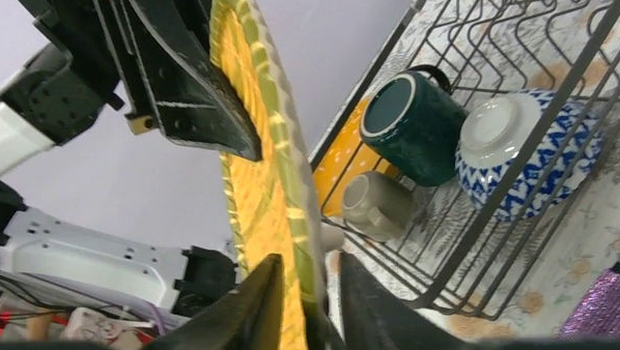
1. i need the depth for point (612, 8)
around 26.7cm
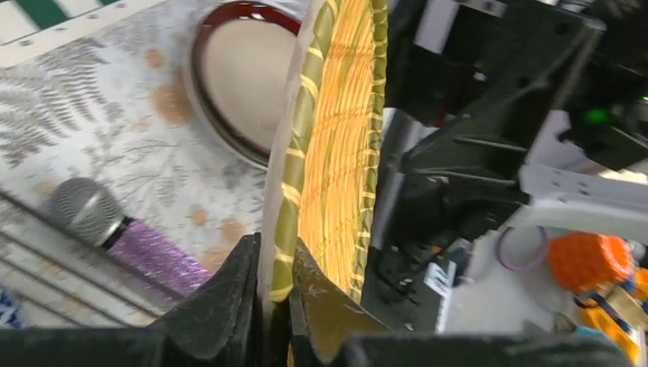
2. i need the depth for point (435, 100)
around 35.1cm
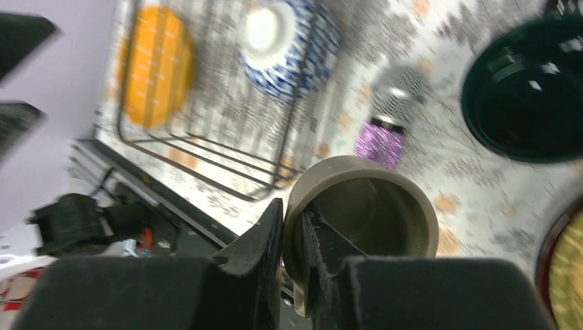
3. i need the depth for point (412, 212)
around 13.4cm
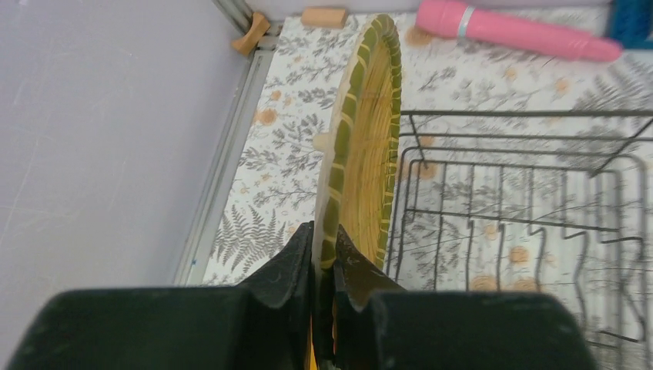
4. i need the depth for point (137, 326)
around 3.1cm
